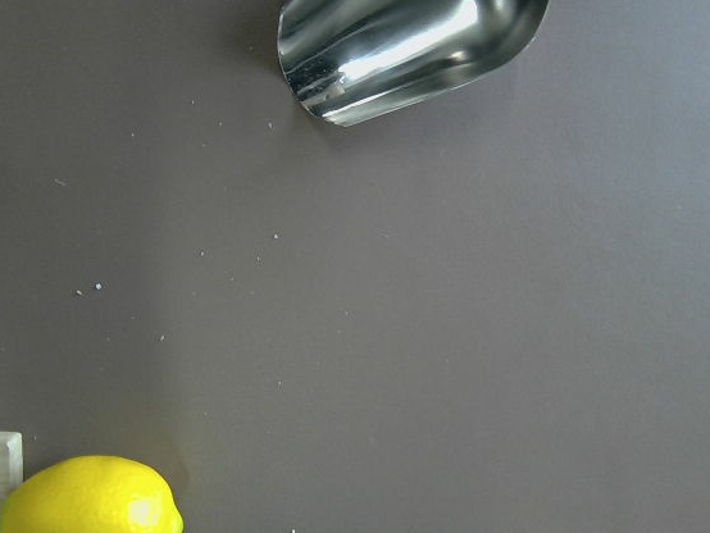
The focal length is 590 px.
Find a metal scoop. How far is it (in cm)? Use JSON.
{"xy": [404, 21], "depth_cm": 31.5}
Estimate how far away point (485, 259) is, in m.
0.361
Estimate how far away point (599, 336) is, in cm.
37.5
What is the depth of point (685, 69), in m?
0.364
